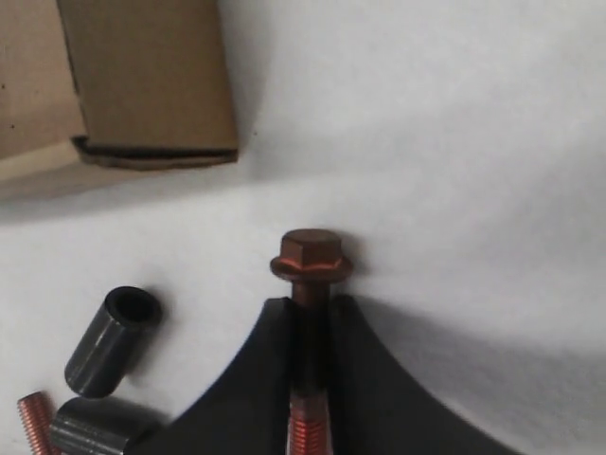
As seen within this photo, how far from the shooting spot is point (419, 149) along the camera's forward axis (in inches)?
4.23

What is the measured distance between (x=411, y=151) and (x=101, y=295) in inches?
4.35

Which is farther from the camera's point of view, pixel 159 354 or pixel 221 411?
pixel 159 354

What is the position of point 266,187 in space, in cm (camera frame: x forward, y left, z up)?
(12.5, 1.1, 0.6)

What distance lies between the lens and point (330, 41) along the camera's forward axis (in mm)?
115

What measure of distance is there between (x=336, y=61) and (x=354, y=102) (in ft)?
0.037

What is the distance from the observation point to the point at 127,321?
0.431 ft

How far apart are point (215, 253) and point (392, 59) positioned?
0.071 m

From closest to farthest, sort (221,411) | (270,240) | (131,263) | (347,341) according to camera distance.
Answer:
(221,411) < (347,341) < (270,240) < (131,263)

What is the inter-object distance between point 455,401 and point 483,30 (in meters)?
0.082

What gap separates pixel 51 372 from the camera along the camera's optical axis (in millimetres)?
167

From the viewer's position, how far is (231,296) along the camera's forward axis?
0.132 meters

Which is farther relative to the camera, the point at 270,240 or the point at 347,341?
the point at 270,240

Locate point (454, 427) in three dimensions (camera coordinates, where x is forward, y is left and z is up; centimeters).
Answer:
(7.0, -2.2, -3.3)

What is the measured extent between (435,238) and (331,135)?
35 mm

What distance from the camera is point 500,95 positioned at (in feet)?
0.327

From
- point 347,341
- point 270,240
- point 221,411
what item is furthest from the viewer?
point 270,240

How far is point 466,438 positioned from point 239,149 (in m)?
0.088

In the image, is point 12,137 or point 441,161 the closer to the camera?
point 441,161

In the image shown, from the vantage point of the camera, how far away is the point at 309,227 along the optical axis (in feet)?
0.394

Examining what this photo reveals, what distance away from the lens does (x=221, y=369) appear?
5.32 inches

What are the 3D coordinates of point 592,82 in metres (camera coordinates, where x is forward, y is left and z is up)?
(0.093, -0.056, 0.025)

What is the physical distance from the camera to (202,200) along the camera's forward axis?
134 millimetres
